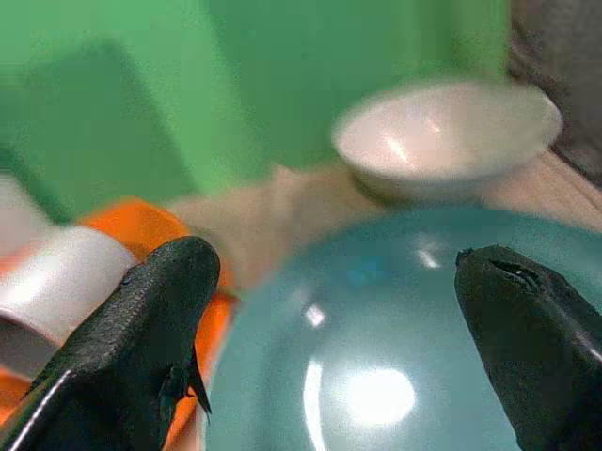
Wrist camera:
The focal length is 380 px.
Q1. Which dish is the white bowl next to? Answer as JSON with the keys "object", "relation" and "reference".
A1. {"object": "white bowl", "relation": "next to", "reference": "teal plate"}

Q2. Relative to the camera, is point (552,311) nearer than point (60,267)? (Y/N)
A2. Y

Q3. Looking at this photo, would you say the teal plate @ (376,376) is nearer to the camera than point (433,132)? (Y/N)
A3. Y

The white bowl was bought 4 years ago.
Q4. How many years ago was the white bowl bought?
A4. The white bowl was bought 4 years ago.

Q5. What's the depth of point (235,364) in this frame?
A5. 191 mm

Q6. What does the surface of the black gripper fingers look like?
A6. wrinkled and slightly shiny

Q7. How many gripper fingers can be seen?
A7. two fingers

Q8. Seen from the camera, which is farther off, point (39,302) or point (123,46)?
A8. point (123,46)

